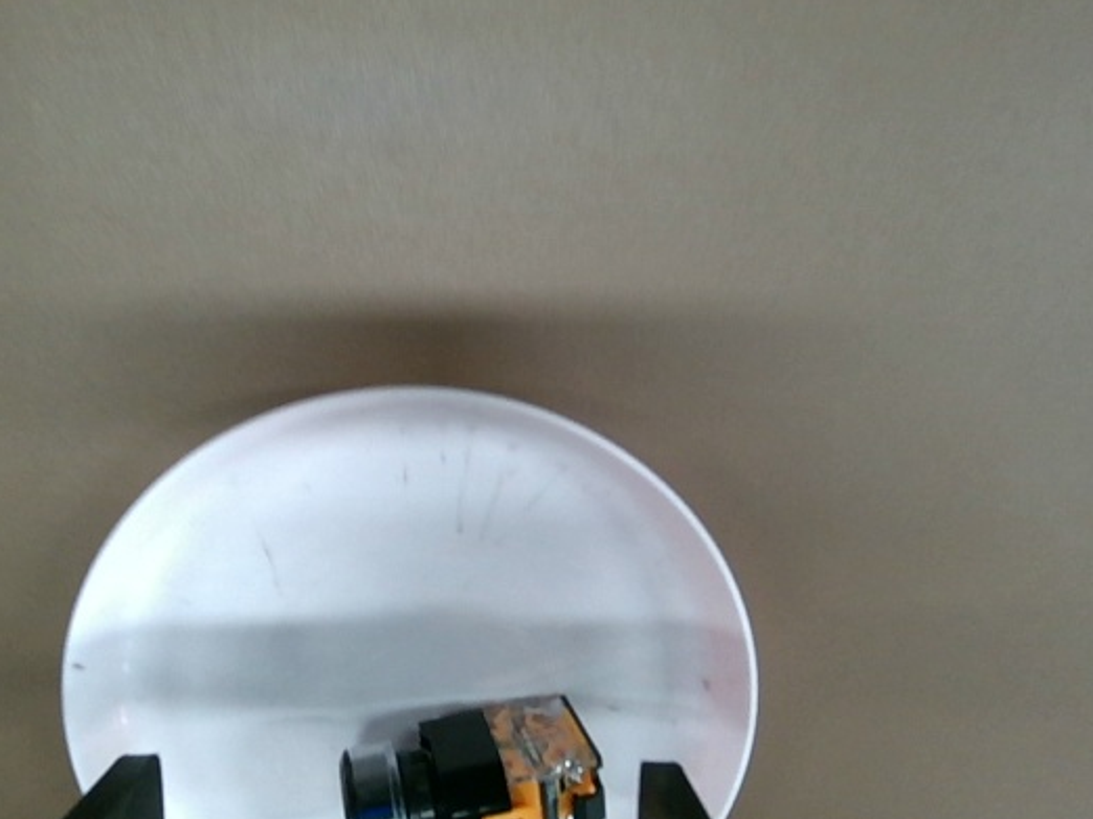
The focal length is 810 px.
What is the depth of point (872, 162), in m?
0.20
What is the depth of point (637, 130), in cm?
19.3
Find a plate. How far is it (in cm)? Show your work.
Pixel: (375, 560)
Opposite edges: (63, 685), (754, 685)
Size in the image = 754 - 63 = 691 px
Physical size ≈ 18.3 cm
Depth = focal length * physical size / size in the image = 810 * 18.3 / 691 = 21.5 cm
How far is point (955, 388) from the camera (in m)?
0.21
